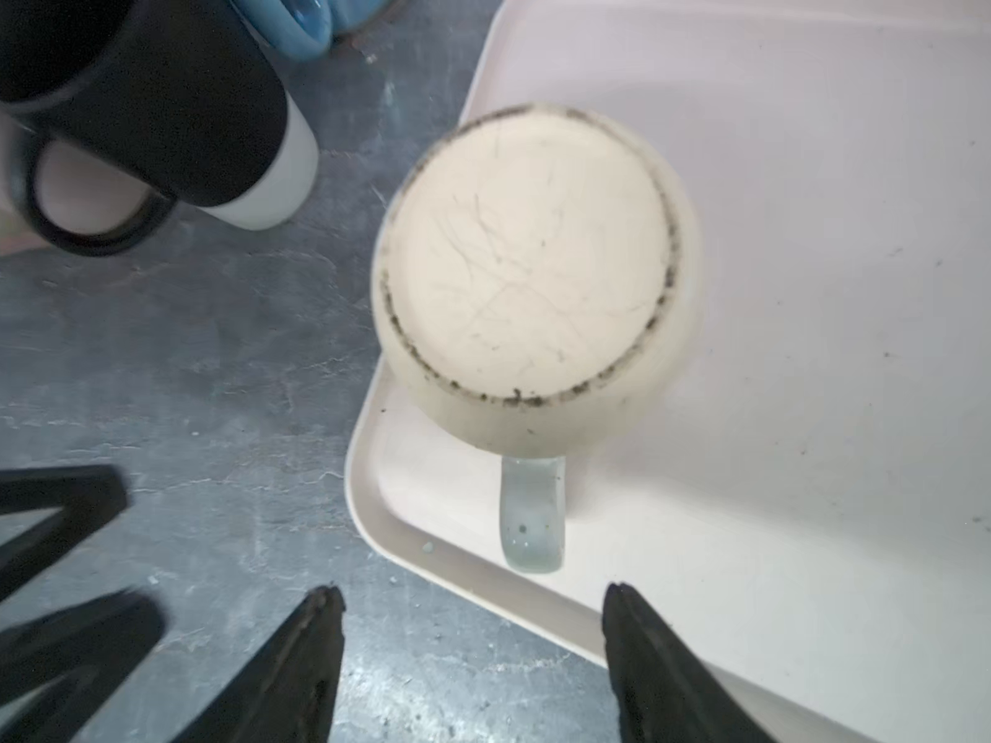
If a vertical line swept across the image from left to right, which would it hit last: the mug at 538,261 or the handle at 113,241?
The mug.

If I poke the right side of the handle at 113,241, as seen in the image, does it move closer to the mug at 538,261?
No.

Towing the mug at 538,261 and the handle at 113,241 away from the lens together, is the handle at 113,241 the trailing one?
No.

